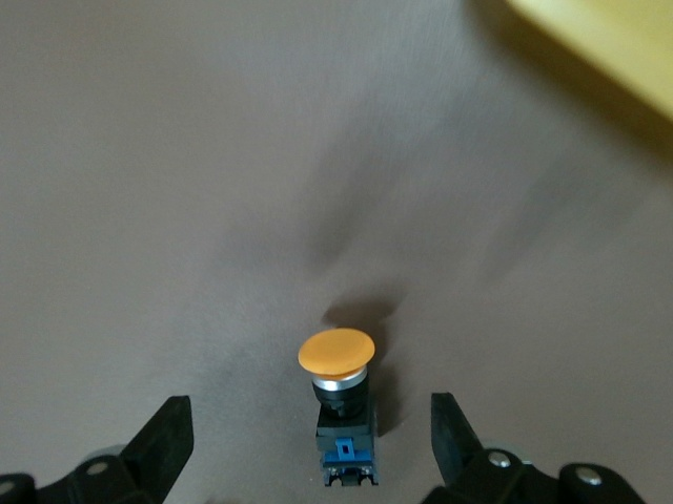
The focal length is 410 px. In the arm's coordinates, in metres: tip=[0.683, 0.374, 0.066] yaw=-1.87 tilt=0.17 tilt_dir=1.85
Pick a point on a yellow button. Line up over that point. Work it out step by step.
Yellow button: pixel (334, 352)
Going straight down, the gripper lands at: (321, 374)
Gap right in the image ≈ 0.005 m
Gap up in the image ≈ 0.006 m
Image right, in the arm's axes = (cos(yaw), sin(yaw)) = (cos(-1.87), sin(-1.87)) = (-0.295, -0.956)
Image up, in the arm's axes = (-sin(yaw), cos(yaw)) = (0.956, -0.295)
Move = gap right × image right + gap up × image up = 0.005 × (-0.295, -0.956) + 0.006 × (0.956, -0.295) = (0.004, -0.007) m
Goal = tip + move = (0.683, 0.374) + (0.004, -0.007) = (0.687, 0.367) m
Distance to move = √(0.004² + (-0.007)²) = 0.008 m
Lined up to begin with (within 0.02 m)? 0.008 < 0.02, so yes
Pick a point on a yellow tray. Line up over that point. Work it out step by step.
Yellow tray: pixel (623, 37)
Going straight down, the gripper lands at: (321, 374)
Gap right in the image ≈ 0.130 m
Gap up in the image ≈ 0.148 m
Image right, in the arm's axes = (cos(yaw), sin(yaw)) = (cos(-1.87), sin(-1.87)) = (-0.295, -0.956)
Image up, in the arm's axes = (-sin(yaw), cos(yaw)) = (0.956, -0.295)
Move = gap right × image right + gap up × image up = 0.130 × (-0.295, -0.956) + 0.148 × (0.956, -0.295) = (0.103, -0.168) m
Goal = tip + move = (0.683, 0.374) + (0.103, -0.168) = (0.786, 0.206) m
Distance to move = √(0.103² + (-0.168)²) = 0.197 m
Lined up to begin with (within 0.02 m)? 0.197 ≥ 0.02, so no
